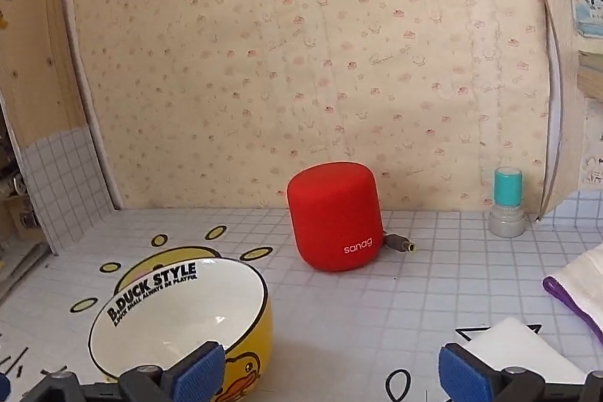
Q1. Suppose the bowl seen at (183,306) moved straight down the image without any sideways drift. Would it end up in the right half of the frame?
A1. No.

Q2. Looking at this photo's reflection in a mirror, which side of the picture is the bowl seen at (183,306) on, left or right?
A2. Right.

